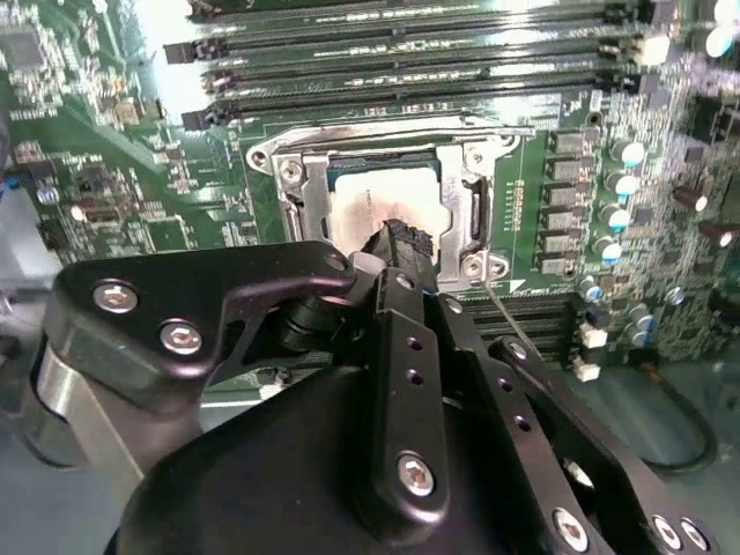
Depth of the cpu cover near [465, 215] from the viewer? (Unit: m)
Approximately 0.180 m.

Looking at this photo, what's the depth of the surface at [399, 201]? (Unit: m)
I'd say 0.176 m.

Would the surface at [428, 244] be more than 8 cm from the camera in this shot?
yes

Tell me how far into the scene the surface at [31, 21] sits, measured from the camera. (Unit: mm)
It's 152 mm away.

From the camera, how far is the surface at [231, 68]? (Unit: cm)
15.6 cm or so.

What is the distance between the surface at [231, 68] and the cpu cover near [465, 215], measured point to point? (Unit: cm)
Looks like 10.0 cm.

